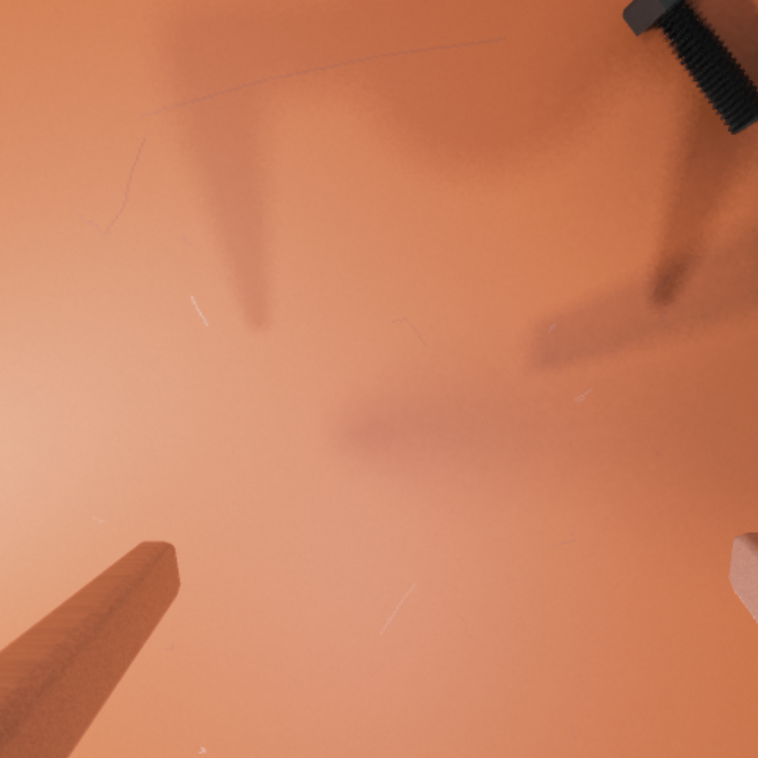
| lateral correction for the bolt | right |
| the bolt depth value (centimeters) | 14.1 |
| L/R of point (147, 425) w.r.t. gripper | left |
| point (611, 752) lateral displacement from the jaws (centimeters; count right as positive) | 5.2 |
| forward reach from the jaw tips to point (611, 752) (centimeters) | 6.4 |
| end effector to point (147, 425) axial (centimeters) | 6.2 |
